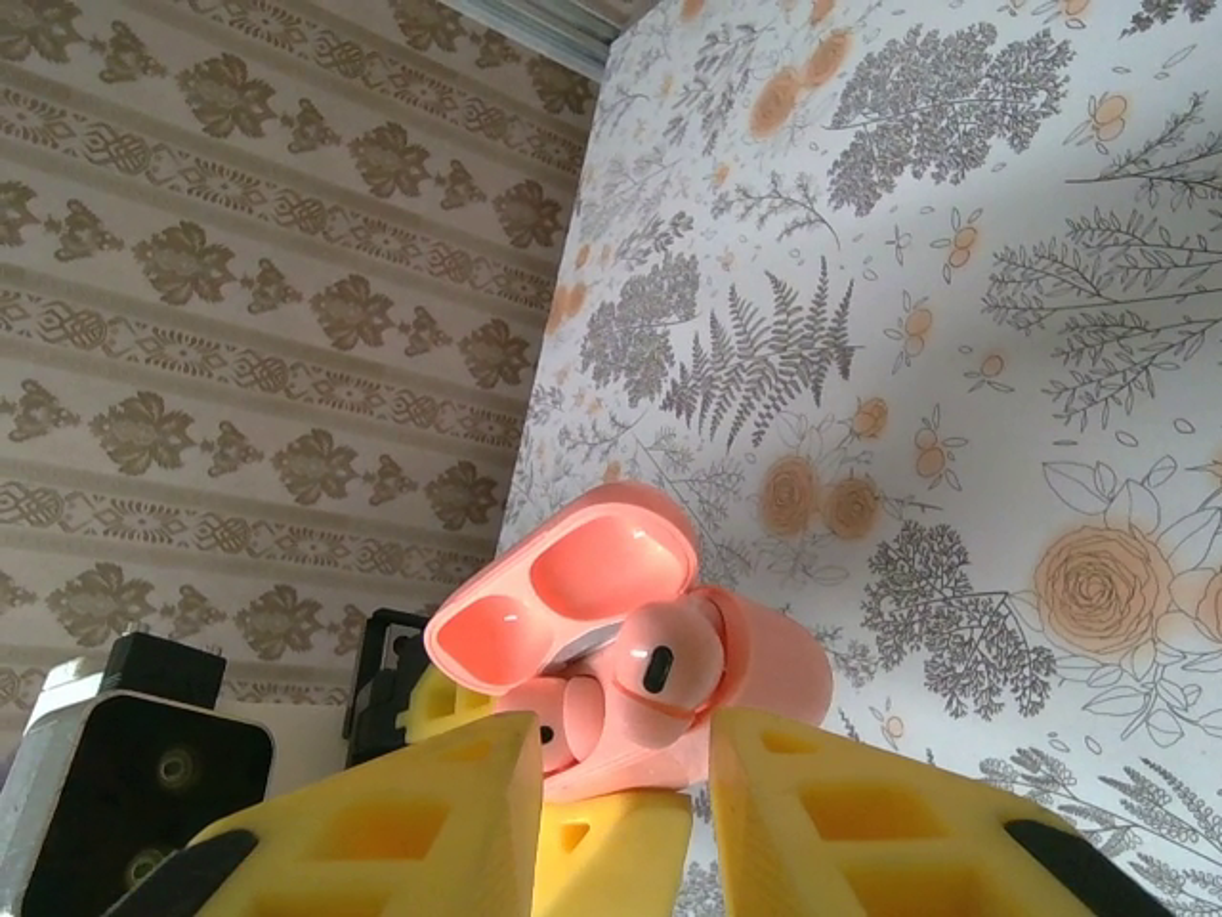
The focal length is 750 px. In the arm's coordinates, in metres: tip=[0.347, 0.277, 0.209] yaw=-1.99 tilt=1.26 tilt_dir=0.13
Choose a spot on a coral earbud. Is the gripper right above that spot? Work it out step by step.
Coral earbud: at (669, 667)
Going straight down, the gripper lands: right of the picture
Error right in the picture ≈ 0.004 m
Error up in the picture ≈ 0.009 m
Picture right, in the arm's axes = (cos(yaw), sin(yaw)) = (cos(-1.99), sin(-1.99)) = (-0.407, -0.913)
Picture up, in the arm's axes = (-sin(yaw), cos(yaw)) = (0.913, -0.407)
Move = error right · picture right + error up · picture up = 0.004 · (-0.407, -0.913) + 0.009 · (0.913, -0.407) = (0.007, -0.007) m
Target = tip + move = (0.347, 0.277) + (0.007, -0.007) = (0.354, 0.270) m
Length of the move = √(0.007² + (-0.007)²) = 0.010 m
Lined up (within 0.02 m)? 0.010 < 0.02, so yes
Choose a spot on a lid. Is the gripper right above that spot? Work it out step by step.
Lid: at (617, 553)
Going straight down, the gripper lands: right of the picture
Error right in the picture ≈ -0.007 m
Error up in the picture ≈ 0.029 m
Picture right, in the arm's axes = (cos(yaw), sin(yaw)) = (cos(-1.99), sin(-1.99)) = (-0.407, -0.913)
Picture up, in the arm's axes = (-sin(yaw), cos(yaw)) = (0.913, -0.407)
Move = error right · picture right + error up · picture up = -0.007 · (-0.407, -0.913) + 0.029 · (0.913, -0.407) = (0.029, -0.005) m
Target = tip + move = (0.347, 0.277) + (0.029, -0.005) = (0.376, 0.272) m
Length of the move = √(0.029² + (-0.005)²) = 0.029 m
Lined up (within 0.02 m)? 0.029 ≥ 0.02, so no
